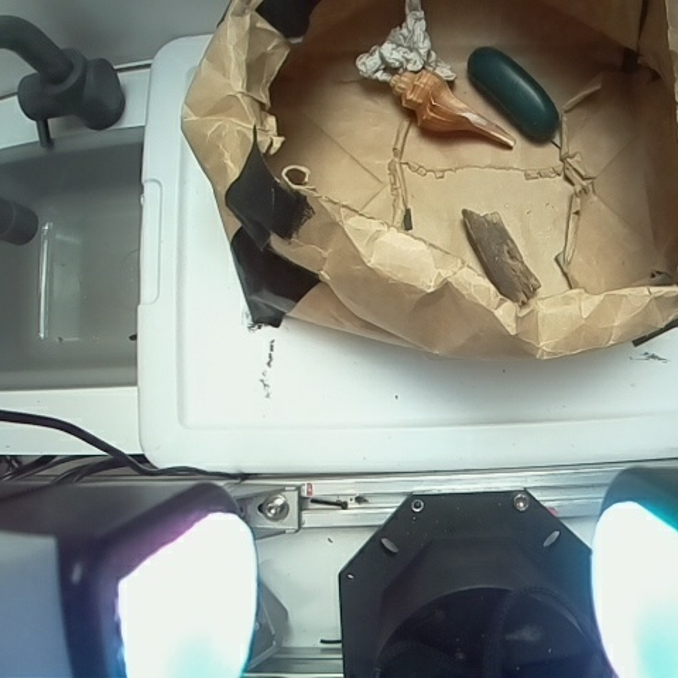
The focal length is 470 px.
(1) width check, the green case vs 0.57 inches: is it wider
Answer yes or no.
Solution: Yes.
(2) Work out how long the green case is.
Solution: 3.0 inches.
